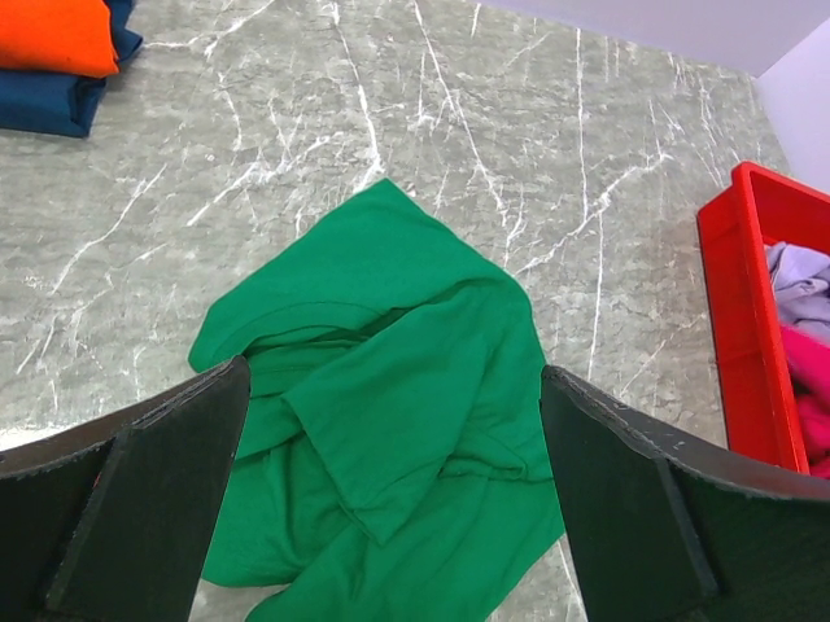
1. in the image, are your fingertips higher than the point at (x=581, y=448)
yes
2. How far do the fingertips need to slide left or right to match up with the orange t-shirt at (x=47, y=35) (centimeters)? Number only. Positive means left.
+25.2
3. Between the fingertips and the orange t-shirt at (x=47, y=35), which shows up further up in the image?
the orange t-shirt at (x=47, y=35)
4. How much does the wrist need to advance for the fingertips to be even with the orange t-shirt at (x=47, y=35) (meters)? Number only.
0.286
